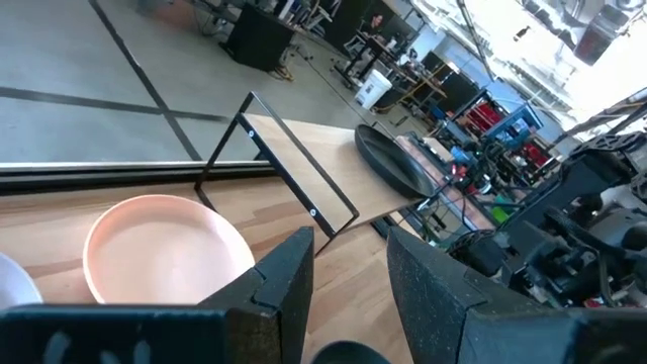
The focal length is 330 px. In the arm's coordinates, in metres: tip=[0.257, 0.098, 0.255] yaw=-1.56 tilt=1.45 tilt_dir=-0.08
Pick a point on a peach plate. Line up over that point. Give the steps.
Peach plate: pixel (167, 248)
Going straight down, the gripper lands: below the picture
Gap right in the picture ~ -0.050 m
Gap up in the picture ~ 0.212 m
Picture right, in the arm's axes = (cos(yaw), sin(yaw)) = (cos(-1.56), sin(-1.56)) = (0.011, -1.000)
Picture up, in the arm's axes = (-sin(yaw), cos(yaw)) = (1.000, 0.011)
Move = gap right * picture right + gap up * picture up = -0.050 * (0.011, -1.000) + 0.212 * (1.000, 0.011) = (0.211, 0.052) m
Goal = tip + move = (0.257, 0.098) + (0.211, 0.052) = (0.468, 0.150) m
Distance to move = sqrt(0.211**2 + 0.052**2) = 0.217 m
Lined up before the move (within 0.02 m)? 0.217 >= 0.02, so no
